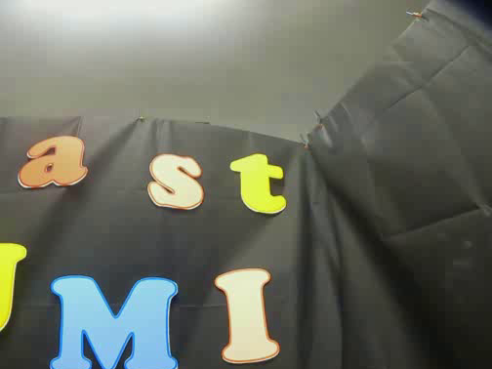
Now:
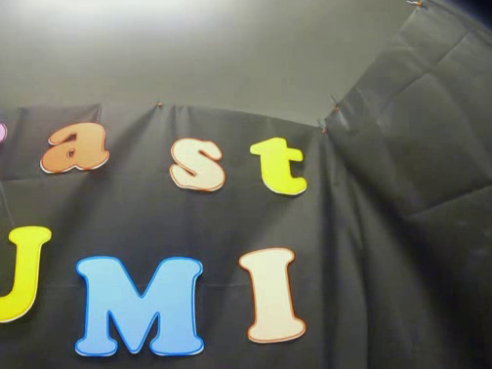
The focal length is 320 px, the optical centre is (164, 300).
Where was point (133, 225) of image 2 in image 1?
[109, 244]
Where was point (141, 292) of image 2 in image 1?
[115, 312]
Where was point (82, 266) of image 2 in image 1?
[57, 285]
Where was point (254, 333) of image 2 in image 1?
[228, 353]
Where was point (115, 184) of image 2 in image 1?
[92, 200]
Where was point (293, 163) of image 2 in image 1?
[273, 181]
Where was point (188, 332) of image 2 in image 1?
[163, 352]
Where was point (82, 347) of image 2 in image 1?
[57, 365]
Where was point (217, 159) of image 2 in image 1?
[196, 176]
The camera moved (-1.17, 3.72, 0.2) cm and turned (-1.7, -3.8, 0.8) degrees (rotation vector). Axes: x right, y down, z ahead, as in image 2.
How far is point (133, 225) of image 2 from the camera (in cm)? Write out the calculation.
In image 1: (109, 244)
Lens distortion: too large to triangulate
Depth: about 87.7 cm
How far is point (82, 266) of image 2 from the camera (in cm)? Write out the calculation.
In image 1: (57, 285)
Lens distortion: too large to triangulate
Depth: about 84.2 cm
